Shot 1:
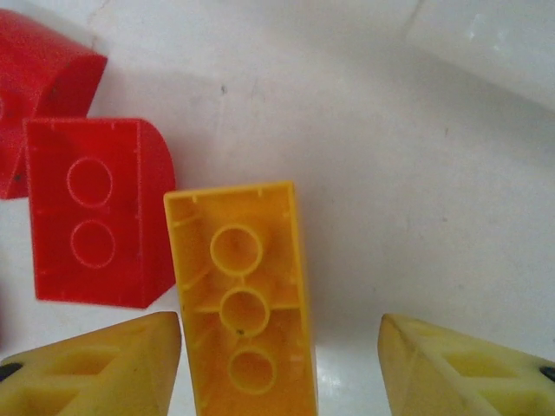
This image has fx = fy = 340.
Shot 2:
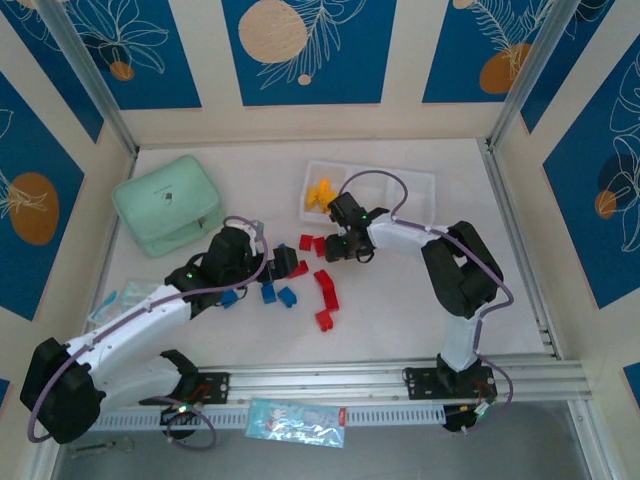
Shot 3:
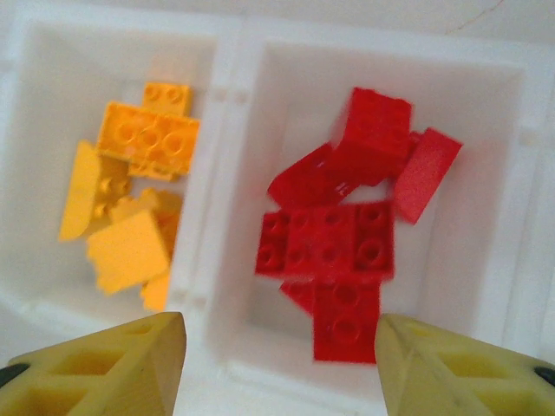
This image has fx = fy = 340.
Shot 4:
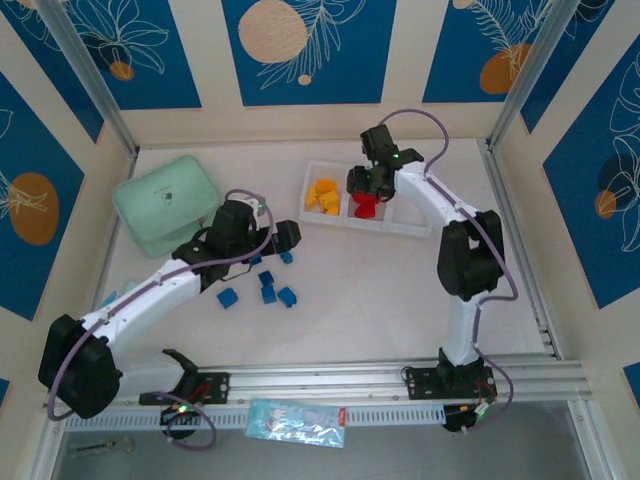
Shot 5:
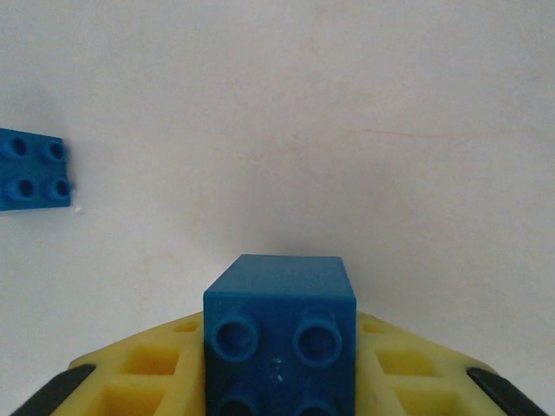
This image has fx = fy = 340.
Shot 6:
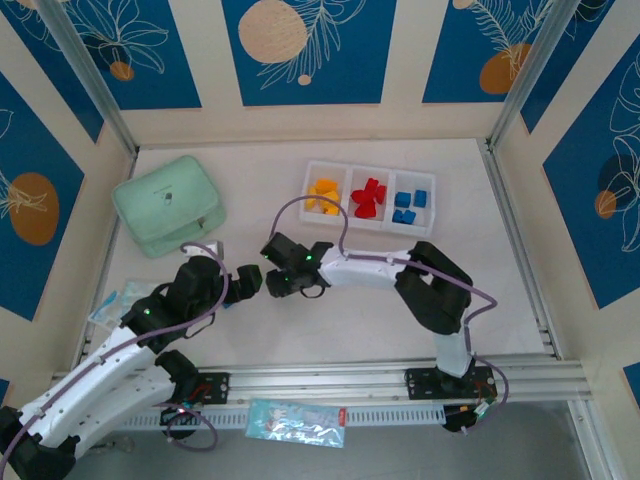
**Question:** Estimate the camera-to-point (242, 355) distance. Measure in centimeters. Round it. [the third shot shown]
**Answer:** 18

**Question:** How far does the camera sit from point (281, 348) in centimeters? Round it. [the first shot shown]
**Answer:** 9

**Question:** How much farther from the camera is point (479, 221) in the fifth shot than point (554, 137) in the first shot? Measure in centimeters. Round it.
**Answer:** 2

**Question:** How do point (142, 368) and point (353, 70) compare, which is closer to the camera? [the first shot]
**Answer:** point (142, 368)

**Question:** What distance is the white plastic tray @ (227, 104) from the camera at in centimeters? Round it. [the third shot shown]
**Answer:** 14

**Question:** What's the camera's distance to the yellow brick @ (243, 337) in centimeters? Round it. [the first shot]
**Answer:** 9

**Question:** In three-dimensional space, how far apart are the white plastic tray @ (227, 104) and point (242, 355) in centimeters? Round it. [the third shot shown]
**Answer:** 12

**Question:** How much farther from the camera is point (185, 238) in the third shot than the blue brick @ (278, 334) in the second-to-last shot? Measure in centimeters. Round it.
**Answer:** 8

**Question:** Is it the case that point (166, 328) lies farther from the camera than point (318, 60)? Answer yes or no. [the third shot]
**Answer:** no

